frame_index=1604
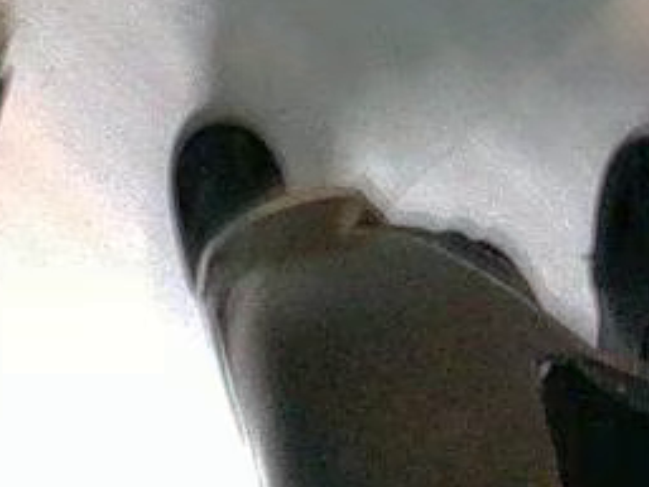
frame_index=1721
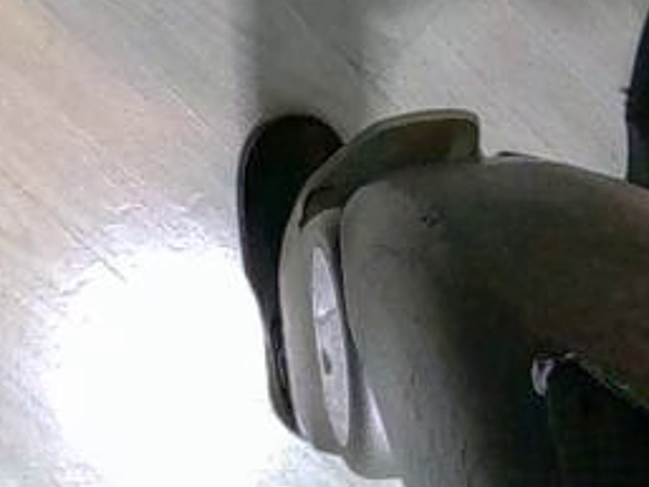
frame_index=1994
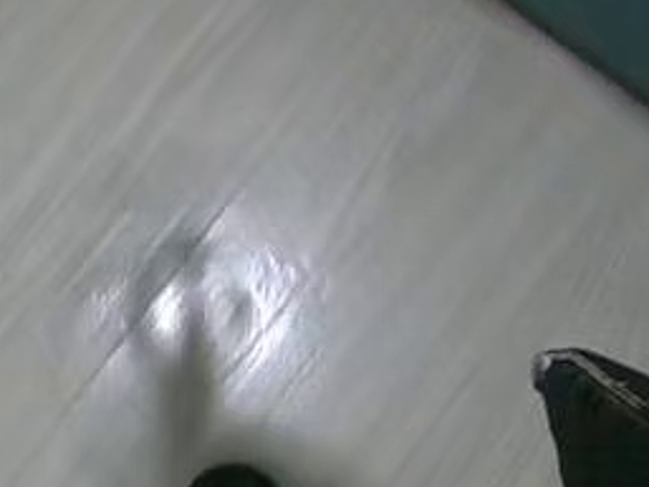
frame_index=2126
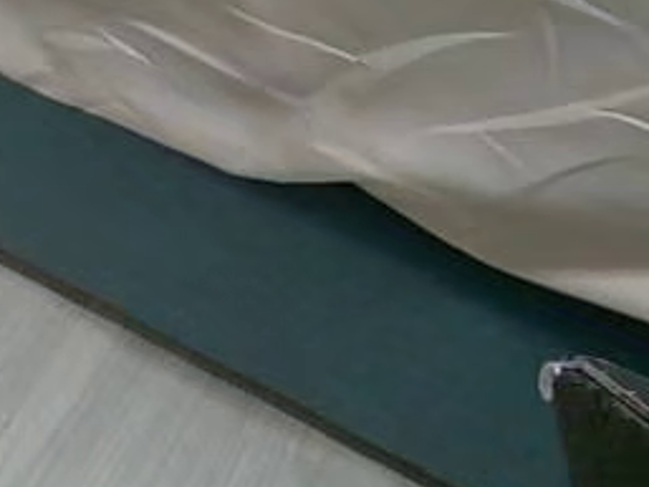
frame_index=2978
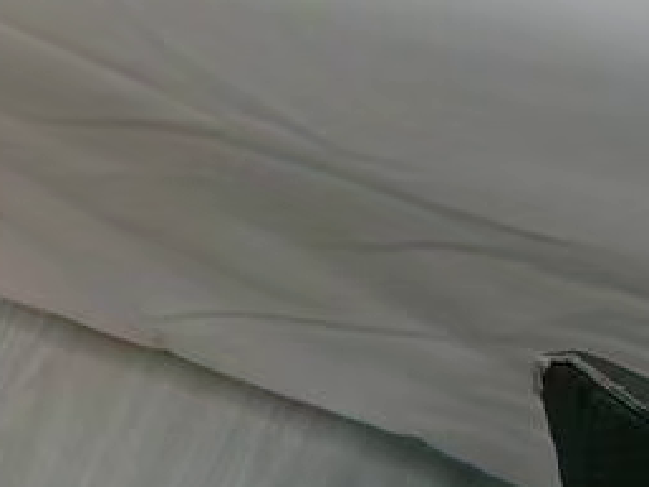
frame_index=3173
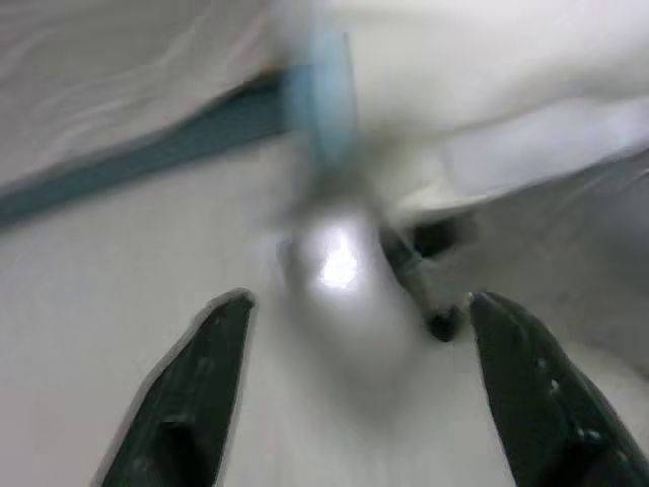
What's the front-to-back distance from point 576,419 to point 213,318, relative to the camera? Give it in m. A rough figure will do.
Approximately 0.02 m.
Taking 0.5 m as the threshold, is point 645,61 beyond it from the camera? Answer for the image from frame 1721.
Yes.
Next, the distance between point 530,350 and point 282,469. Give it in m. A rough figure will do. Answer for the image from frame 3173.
Approximately 0.57 m.
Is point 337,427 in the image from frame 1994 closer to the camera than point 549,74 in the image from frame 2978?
No.
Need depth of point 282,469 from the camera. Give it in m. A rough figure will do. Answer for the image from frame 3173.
Approximately 0.56 m.
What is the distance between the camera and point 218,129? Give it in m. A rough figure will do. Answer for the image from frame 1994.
Approximately 0.66 m.
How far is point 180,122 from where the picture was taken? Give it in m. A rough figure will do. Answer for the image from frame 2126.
Approximately 0.37 m.
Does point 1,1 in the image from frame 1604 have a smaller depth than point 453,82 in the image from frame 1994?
Yes.
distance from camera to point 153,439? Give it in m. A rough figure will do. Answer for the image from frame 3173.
Approximately 0.06 m.
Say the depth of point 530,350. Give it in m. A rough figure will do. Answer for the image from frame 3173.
Approximately 0.08 m.
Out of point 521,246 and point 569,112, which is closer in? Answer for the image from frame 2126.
Point 569,112.
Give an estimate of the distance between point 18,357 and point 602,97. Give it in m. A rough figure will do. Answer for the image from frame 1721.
Approximately 0.38 m.
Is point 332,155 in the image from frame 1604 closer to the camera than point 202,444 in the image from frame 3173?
No.
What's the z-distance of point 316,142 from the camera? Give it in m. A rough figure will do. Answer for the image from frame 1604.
Approximately 0.61 m.
